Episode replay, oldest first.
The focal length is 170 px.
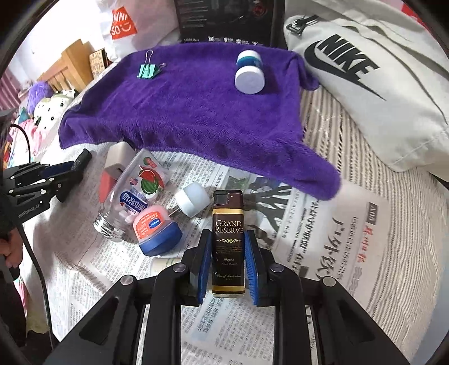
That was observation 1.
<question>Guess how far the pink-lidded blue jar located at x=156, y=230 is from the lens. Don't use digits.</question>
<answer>twelve centimetres</answer>
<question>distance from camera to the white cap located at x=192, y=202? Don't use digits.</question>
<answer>thirteen centimetres</answer>
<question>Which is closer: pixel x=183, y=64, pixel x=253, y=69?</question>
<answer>pixel x=253, y=69</answer>
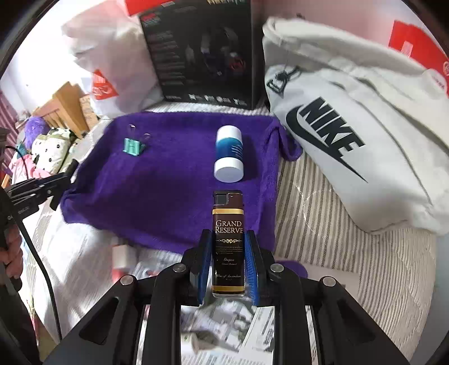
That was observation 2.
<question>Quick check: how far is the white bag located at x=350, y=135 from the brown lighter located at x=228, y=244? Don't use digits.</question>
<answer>seventeen centimetres</answer>
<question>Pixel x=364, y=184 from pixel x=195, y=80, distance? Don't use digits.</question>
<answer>thirty-three centimetres</answer>
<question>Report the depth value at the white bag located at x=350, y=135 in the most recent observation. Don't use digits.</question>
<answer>fourteen centimetres</answer>
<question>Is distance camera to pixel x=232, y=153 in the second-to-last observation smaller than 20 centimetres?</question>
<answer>yes</answer>
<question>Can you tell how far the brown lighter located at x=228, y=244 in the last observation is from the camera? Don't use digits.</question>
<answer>eleven centimetres</answer>
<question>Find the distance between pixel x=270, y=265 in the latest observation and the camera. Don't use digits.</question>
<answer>eight centimetres</answer>
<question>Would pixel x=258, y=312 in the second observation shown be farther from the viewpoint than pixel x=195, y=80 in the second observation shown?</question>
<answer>no</answer>
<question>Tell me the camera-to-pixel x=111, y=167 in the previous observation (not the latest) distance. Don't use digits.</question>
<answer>fourteen centimetres</answer>
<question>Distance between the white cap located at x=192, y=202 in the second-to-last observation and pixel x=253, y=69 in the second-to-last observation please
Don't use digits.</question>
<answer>sixteen centimetres</answer>
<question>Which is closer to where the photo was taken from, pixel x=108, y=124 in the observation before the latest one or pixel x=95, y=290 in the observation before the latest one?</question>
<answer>pixel x=95, y=290 in the observation before the latest one</answer>
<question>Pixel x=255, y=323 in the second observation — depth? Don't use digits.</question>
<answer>fourteen centimetres</answer>
